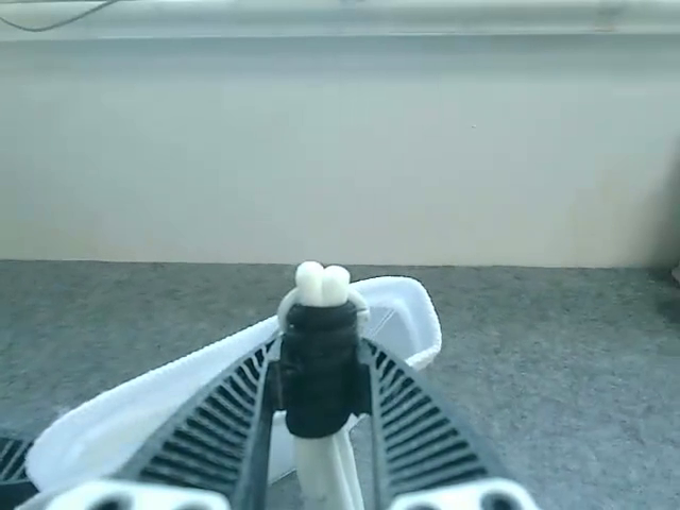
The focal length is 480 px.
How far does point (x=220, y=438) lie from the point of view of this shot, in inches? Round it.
approximately 4 in

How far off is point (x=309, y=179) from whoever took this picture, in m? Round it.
approximately 0.50 m

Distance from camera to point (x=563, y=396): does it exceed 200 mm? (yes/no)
yes

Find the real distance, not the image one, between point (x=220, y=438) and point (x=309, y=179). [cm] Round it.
approximately 43 cm

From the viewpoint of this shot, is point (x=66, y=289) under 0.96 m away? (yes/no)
yes

